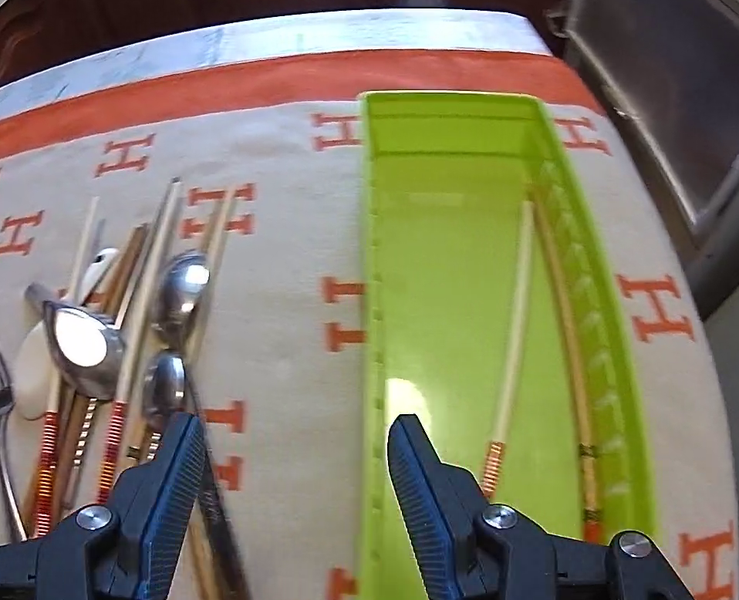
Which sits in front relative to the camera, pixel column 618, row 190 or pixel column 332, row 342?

Pixel column 332, row 342.

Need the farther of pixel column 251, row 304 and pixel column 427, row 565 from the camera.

Pixel column 251, row 304.

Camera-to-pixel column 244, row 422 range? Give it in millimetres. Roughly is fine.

219 mm.

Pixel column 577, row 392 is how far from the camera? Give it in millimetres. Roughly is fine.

216 mm.

